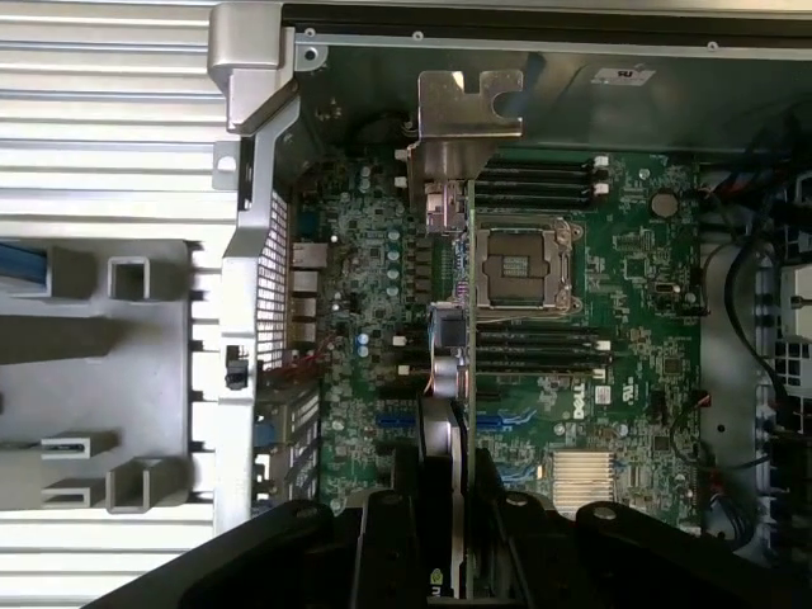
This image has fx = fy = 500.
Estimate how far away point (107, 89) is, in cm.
40.1
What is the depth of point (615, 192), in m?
0.379
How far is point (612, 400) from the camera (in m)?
0.375
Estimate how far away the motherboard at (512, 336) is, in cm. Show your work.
True span ≈ 29.3 cm
Edges: (307, 332), (698, 341)
Span in pixels = √((698 − 307)² + (341 − 332)²) = 391 px
Depth = focal length × true span / span in pixels = 500 × 29.3 / 391 = 37.5 cm
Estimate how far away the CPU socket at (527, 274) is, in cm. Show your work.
True span ≈ 6.7 cm
Edges: (527, 308), (529, 218)
Span in pixels = √((529 − 527)² + (308 − 218)²) = 90 px
Depth = focal length × true span / span in pixels = 500 × 6.7 / 90 = 37.2 cm
